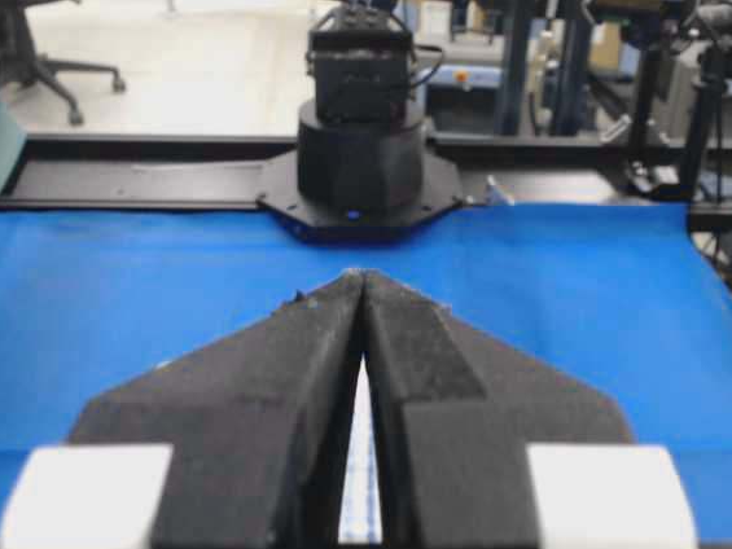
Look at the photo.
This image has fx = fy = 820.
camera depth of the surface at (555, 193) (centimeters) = 87.8
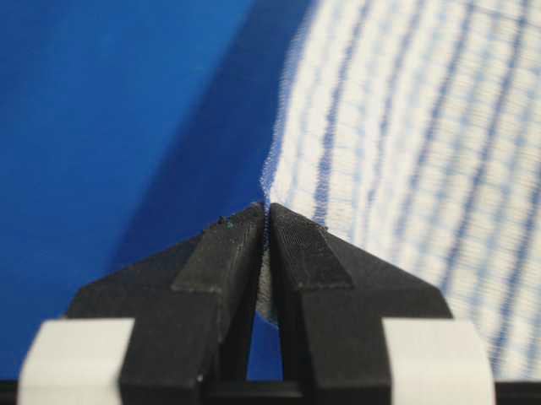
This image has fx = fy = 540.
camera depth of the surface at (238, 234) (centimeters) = 12.8
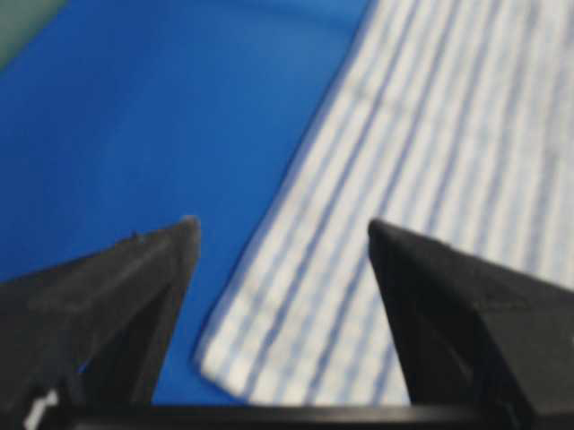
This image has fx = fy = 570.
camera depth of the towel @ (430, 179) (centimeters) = 33.1
